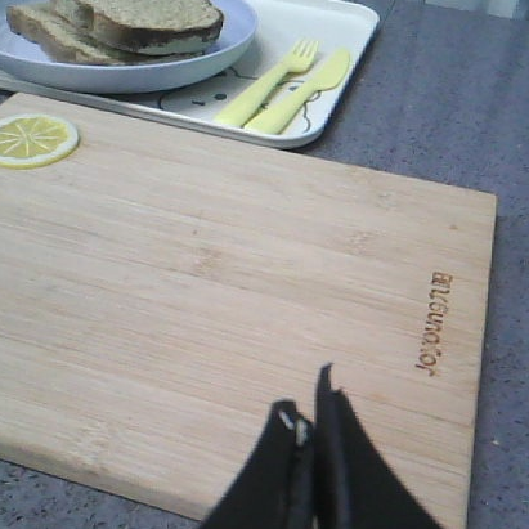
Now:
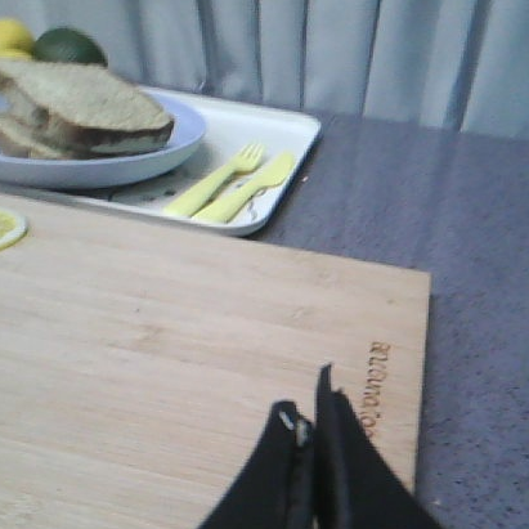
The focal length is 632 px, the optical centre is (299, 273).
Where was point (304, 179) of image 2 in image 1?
[361, 80]
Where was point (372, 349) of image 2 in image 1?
[433, 280]
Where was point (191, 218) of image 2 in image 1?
[243, 127]
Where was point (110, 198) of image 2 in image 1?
[159, 103]
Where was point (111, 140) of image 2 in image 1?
[158, 41]
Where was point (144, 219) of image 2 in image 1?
[195, 129]
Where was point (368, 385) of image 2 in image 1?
[429, 320]
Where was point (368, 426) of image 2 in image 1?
[429, 365]
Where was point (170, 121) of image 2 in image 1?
[219, 17]
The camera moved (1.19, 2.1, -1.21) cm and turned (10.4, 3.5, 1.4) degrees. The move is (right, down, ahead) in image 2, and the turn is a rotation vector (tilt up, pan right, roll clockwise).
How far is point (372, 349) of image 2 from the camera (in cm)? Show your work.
Same point in image 1: (433, 280)
Lens distortion: small
Without the rotation = (433, 280) rotated by (-10.4, -3.5, -1.4) degrees = (397, 393)
Shift in y = 393 − 349 = 44 px
Pixels from centre = 393 − 273 = 120 px
Depth = (focal length × move down − pixels from centre × move ahead) / shift = (632 × 2.1 − 120 × (-1.21)) / 44 = (1327.2 − (-145.2)) / 44 = 1472.4 / 44 = 33.5 cm
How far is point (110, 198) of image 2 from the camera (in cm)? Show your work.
Same point in image 1: (159, 103)
Lens distortion: small
Without the rotation = (159, 103) rotated by (-10.4, -3.5, -1.4) degrees = (120, 224)
Shift in y = 224 − 198 = 26 px
Pixels from centre = 224 − 273 = -49 px
Depth = (focal length × move down − pixels from centre × move ahead) / shift = (632 × 2.1 − (-49) × (-1.21)) / 26 = (1327.2 − 59.29) / 26 = 1267.91 / 26 = 48.8 cm
